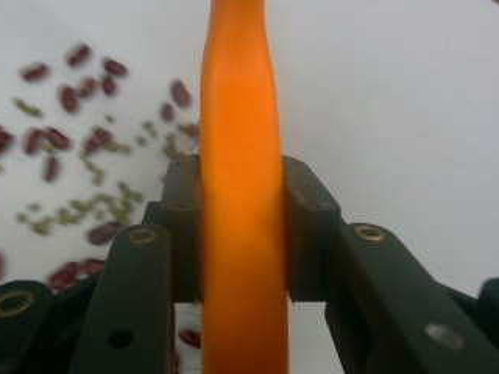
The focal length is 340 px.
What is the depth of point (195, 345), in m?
0.161
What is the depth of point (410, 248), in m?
0.186
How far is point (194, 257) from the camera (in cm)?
7.8
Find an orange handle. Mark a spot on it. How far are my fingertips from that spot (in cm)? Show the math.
Where the fingertips would meet: at (236, 212), depth ≈ 11.2 cm
Orange handle: at (244, 257), depth ≈ 8.3 cm
Ahead = object depth − fingertip depth = 8.3 − 11.2 = -2.9 cm
Right of the fingertips ≈ 0.0 cm
Down from the fingertips ≈ 0.9 cm
Straight-line distance = √(ahead² + right² + down²) = √((-2.9)² + 0.0² + 0.9²) = 3.0 cm
